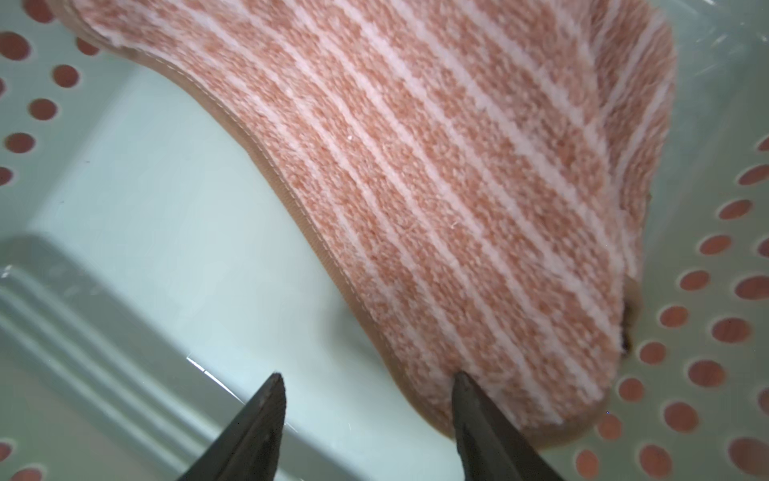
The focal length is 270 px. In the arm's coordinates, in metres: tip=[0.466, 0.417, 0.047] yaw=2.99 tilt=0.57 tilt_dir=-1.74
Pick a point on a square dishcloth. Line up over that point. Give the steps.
Square dishcloth: at (457, 187)
Going straight down, the gripper lands at: (374, 366)
Gap right in the image ~ 0.028 m
Gap up in the image ~ 0.067 m
Image right, in the arm's axes = (cos(yaw), sin(yaw)) = (cos(2.99), sin(2.99)) = (-0.989, 0.151)
Image up, in the arm's axes = (-sin(yaw), cos(yaw)) = (-0.151, -0.989)
Move = gap right * image right + gap up * image up = 0.028 * (-0.989, 0.151) + 0.067 * (-0.151, -0.989) = (-0.038, -0.062) m
New position = tip + move = (0.466, 0.417) + (-0.038, -0.062) = (0.428, 0.355) m
Length of the move = sqrt((-0.038)**2 + (-0.062)**2) = 0.073 m
Lined up to begin with (within 0.02 m)? 0.073 >= 0.02, so no
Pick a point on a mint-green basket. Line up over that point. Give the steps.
Mint-green basket: at (103, 187)
Going straight down, the gripper lands at: (374, 366)
Gap right in the image ~ -0.122 m
Gap up in the image ~ 0.072 m
Image right, in the arm's axes = (cos(yaw), sin(yaw)) = (cos(2.99), sin(2.99)) = (-0.989, 0.151)
Image up, in the arm's axes = (-sin(yaw), cos(yaw)) = (-0.151, -0.989)
Move = gap right * image right + gap up * image up = -0.122 * (-0.989, 0.151) + 0.072 * (-0.151, -0.989) = (0.110, -0.090) m
New position = tip + move = (0.466, 0.417) + (0.110, -0.090) = (0.576, 0.327) m
Length of the move = sqrt(0.110**2 + (-0.090)**2) = 0.142 m
Lined up to begin with (within 0.02 m)? 0.142 >= 0.02, so no
